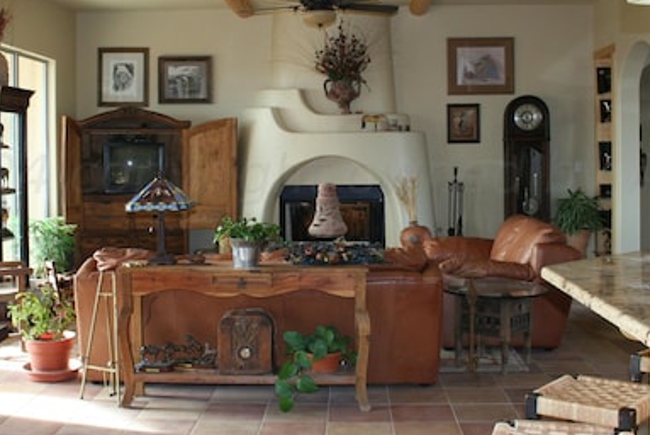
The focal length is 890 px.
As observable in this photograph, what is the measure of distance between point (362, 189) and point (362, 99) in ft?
3.15

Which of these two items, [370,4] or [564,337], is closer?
[564,337]

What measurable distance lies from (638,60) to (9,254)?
5968 millimetres

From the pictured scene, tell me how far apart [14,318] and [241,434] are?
1750 mm

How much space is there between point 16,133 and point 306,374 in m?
3.69

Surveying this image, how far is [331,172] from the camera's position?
31.4 ft

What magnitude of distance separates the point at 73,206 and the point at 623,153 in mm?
5464

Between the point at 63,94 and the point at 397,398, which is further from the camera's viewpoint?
the point at 63,94

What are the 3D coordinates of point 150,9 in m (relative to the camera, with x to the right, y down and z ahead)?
(-1.91, -2.27, 9.55)

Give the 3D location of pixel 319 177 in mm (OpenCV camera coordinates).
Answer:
(-57, -433, 9586)

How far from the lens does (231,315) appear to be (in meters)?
4.88

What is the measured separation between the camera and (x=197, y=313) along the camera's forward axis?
5.06m

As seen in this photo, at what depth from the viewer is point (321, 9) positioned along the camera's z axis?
22.2ft

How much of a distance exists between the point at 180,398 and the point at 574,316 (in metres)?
3.72

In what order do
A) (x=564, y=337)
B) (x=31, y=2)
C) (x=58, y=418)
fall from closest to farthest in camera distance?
(x=58, y=418) < (x=564, y=337) < (x=31, y=2)

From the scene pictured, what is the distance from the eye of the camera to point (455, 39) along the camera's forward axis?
9.58 m

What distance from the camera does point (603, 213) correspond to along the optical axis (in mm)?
9200

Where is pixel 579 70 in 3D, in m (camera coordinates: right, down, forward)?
(2.74, -1.58, 9.58)

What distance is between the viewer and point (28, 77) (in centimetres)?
863

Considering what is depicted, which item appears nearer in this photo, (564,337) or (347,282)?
(347,282)

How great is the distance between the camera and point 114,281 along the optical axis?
191 inches

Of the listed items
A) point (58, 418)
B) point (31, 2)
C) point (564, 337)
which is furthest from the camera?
point (31, 2)

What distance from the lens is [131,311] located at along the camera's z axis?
479 centimetres
